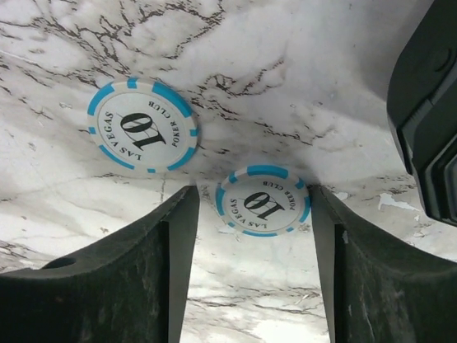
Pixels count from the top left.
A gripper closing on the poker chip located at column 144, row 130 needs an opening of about 0.04 meters.
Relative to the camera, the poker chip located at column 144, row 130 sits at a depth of 0.13 meters.
